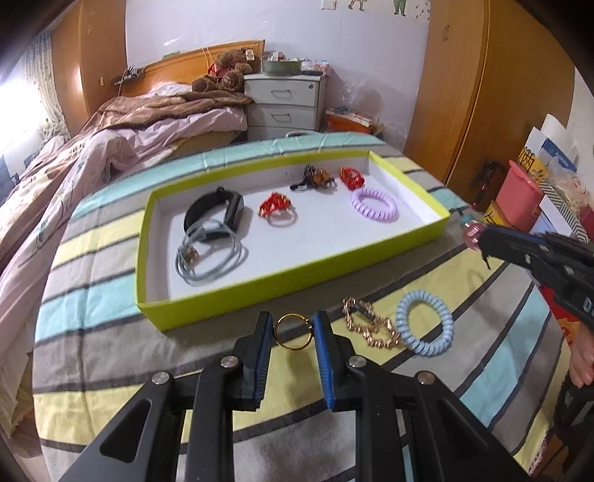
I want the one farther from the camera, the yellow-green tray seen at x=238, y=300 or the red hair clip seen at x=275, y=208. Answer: red hair clip
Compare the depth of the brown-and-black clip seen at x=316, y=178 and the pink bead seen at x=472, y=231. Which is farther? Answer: brown-and-black clip
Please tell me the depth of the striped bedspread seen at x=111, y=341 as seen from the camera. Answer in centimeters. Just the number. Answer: 12.6
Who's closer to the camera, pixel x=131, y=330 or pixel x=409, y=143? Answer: pixel x=131, y=330
